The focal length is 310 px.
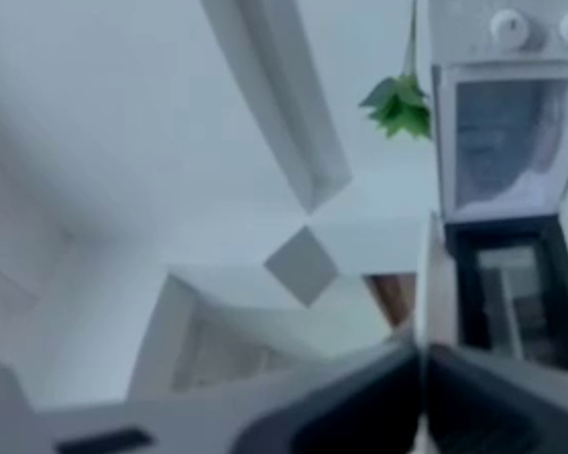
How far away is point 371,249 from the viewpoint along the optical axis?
3.779ft

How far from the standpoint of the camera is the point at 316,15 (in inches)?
27.43

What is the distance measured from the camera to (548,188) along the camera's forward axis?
0.379 metres

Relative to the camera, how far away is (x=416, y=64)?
1.414 ft

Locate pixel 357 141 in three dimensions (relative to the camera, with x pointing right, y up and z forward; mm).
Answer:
(230, 286, 991)

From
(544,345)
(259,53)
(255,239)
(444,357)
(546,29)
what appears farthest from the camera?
(255,239)

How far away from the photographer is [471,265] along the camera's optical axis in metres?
0.474

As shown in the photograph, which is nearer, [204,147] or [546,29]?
[546,29]

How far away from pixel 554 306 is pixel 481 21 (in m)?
0.460

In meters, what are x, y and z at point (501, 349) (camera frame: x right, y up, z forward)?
(0.327, -0.212, 0.391)

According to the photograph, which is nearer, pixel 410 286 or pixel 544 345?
pixel 544 345

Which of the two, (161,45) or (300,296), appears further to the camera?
(300,296)

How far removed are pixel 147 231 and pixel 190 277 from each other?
0.339 m

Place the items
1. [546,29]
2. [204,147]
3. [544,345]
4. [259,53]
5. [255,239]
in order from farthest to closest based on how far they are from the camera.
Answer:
[255,239], [204,147], [259,53], [544,345], [546,29]

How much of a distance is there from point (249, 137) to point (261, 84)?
0.152 m

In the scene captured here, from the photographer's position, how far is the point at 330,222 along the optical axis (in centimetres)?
107.4

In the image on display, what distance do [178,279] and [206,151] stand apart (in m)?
0.704

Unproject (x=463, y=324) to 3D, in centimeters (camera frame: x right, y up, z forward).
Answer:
(27.8, -17.1, 43.5)

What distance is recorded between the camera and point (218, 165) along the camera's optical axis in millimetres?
1029

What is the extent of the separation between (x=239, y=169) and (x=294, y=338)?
2175 mm

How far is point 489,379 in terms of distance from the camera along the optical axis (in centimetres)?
6.5

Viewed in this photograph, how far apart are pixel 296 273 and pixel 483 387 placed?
1175mm

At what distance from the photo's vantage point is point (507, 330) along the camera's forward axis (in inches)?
15.68
